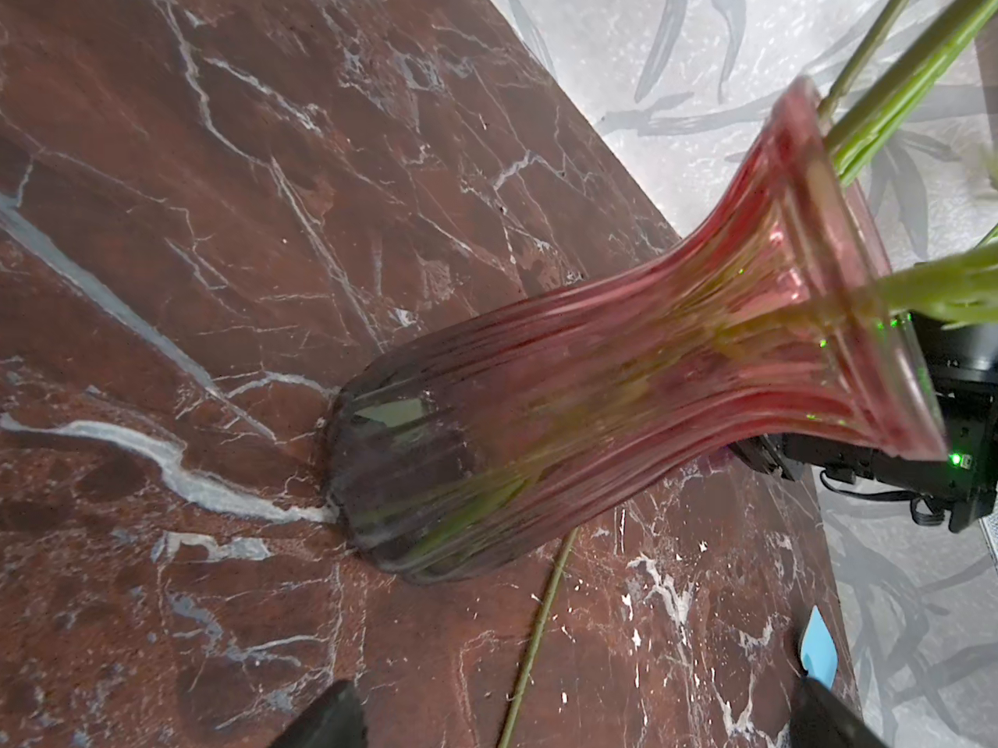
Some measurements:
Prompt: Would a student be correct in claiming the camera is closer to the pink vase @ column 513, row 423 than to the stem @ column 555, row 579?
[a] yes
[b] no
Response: a

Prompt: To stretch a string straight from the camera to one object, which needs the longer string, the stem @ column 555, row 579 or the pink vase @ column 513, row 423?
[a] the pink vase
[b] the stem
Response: b

